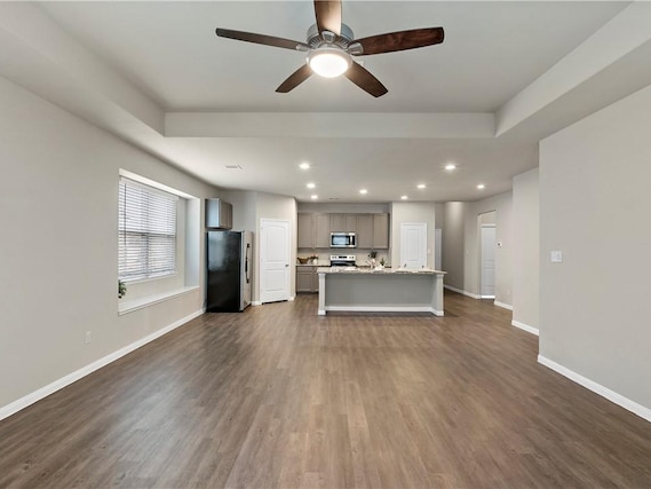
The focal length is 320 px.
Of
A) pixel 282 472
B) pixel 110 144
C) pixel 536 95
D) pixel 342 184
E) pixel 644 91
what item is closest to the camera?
pixel 282 472

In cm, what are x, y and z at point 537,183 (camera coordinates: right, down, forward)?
(329, -94, 500)

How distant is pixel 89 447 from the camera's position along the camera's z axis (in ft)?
6.98

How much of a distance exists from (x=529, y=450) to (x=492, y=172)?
14.3 ft

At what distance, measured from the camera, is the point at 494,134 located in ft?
12.1

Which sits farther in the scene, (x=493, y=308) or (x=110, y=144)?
(x=493, y=308)

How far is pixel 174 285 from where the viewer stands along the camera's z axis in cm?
579

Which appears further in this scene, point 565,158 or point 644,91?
point 565,158

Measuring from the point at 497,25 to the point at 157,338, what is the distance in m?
5.21

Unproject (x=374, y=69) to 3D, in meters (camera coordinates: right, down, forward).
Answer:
(0.43, -1.53, 2.82)

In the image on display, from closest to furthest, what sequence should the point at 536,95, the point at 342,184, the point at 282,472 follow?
the point at 282,472, the point at 536,95, the point at 342,184

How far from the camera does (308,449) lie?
2105 millimetres

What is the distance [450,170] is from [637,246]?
2.92 meters

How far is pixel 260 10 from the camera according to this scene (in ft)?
7.07

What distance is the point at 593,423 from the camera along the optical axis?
2.44 m

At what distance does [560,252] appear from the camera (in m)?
3.47

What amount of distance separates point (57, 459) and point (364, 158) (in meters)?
4.24

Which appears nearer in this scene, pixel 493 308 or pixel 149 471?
pixel 149 471

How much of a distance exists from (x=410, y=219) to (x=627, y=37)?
22.3 feet

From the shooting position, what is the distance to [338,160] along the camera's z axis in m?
4.74

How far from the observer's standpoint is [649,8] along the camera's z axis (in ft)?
6.39

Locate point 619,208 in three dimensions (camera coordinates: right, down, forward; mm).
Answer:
(2539, -307, 2768)

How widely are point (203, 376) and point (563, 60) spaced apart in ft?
14.1
